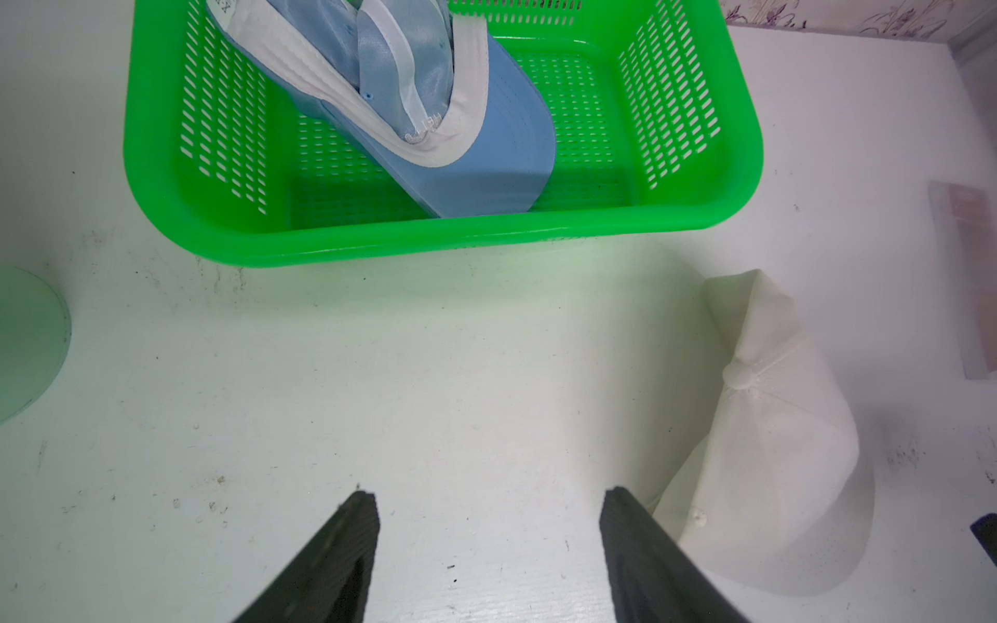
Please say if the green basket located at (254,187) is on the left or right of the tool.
left
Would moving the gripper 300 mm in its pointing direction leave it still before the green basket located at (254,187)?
no
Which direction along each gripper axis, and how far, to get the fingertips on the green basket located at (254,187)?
left 170 mm, up 47 mm, forward 197 mm
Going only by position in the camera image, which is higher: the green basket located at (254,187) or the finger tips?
the green basket located at (254,187)
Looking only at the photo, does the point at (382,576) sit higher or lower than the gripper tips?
lower
